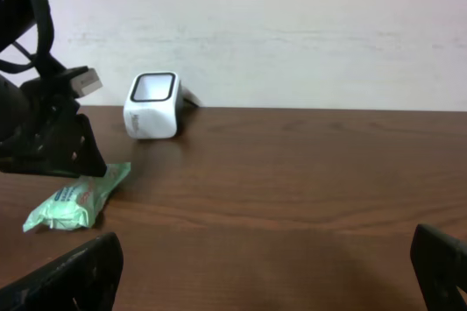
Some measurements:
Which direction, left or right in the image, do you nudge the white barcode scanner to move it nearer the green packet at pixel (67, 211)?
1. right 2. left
2
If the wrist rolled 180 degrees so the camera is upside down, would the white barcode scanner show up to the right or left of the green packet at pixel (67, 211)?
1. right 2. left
2
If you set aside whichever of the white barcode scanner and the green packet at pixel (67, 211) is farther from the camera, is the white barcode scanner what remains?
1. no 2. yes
1
